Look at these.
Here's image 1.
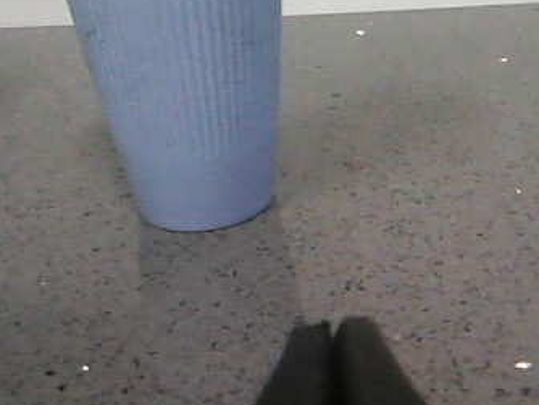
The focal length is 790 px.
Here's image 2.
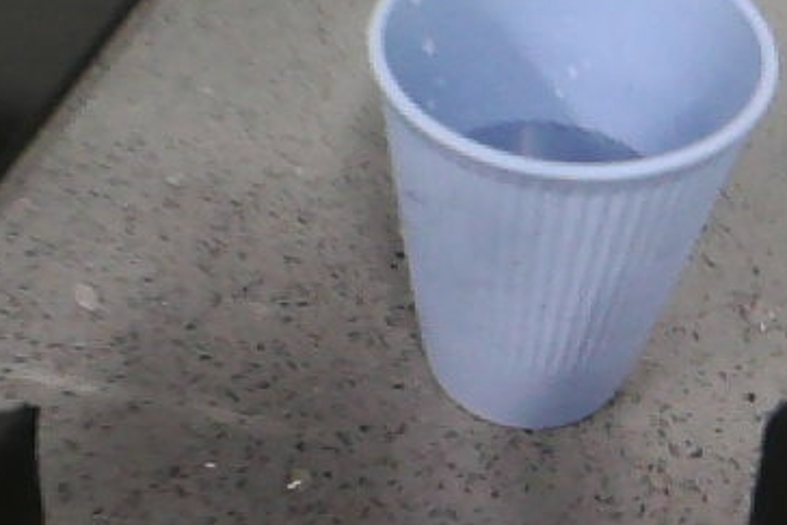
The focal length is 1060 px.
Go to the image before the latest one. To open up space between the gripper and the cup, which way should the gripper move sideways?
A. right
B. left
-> A.
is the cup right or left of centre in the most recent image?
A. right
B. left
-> A.
